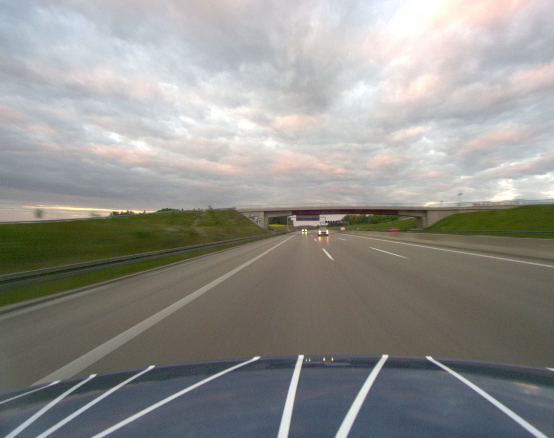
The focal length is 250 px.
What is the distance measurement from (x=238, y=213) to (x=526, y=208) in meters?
58.7

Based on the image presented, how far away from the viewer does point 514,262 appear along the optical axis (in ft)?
30.5

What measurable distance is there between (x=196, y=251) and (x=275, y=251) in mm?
5828

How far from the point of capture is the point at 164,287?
7724mm

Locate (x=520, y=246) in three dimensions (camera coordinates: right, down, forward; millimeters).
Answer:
(11008, 1212, 10114)

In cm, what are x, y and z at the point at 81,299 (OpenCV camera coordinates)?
(-494, 206, 683)

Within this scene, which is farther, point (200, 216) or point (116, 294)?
point (200, 216)

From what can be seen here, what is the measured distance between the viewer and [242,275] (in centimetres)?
916

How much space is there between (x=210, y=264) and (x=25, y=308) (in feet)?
22.5

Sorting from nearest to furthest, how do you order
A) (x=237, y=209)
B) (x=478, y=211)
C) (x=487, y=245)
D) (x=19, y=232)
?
(x=19, y=232), (x=487, y=245), (x=478, y=211), (x=237, y=209)

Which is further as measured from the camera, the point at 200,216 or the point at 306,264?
the point at 200,216

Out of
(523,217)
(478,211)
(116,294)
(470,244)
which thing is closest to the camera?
(116,294)

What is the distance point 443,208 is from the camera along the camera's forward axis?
61923 millimetres

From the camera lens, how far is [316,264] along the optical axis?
10809mm

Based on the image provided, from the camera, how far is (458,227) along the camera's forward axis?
160 feet

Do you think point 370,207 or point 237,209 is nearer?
point 370,207

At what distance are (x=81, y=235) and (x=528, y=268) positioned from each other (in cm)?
1829

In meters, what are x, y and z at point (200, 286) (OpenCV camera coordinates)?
(-2.25, 2.02, 7.62)

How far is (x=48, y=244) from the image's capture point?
1046 centimetres

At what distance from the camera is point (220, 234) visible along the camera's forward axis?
90.6ft

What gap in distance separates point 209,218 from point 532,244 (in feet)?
200

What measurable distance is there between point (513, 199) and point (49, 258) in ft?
204

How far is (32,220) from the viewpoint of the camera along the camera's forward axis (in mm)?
69030
